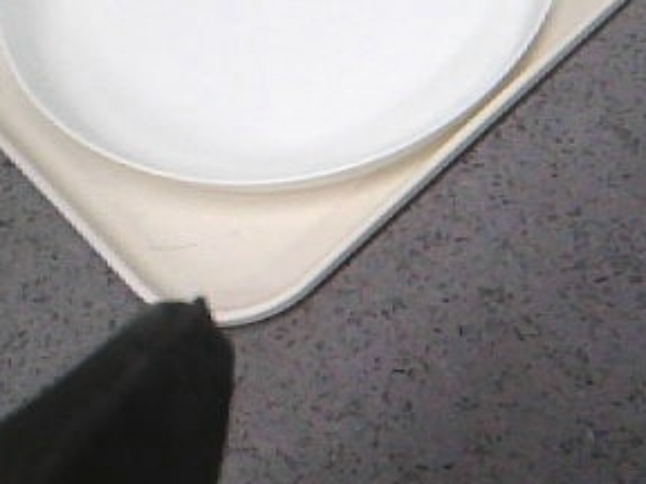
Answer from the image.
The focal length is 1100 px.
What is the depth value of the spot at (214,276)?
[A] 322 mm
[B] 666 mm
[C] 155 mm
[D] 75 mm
A
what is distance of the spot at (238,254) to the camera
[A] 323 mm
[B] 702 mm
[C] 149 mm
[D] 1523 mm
A
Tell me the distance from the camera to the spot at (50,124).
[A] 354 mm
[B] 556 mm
A
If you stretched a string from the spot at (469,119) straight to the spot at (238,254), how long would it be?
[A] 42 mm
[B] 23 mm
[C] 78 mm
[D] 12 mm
C
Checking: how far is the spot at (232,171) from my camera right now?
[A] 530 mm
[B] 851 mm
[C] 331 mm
C
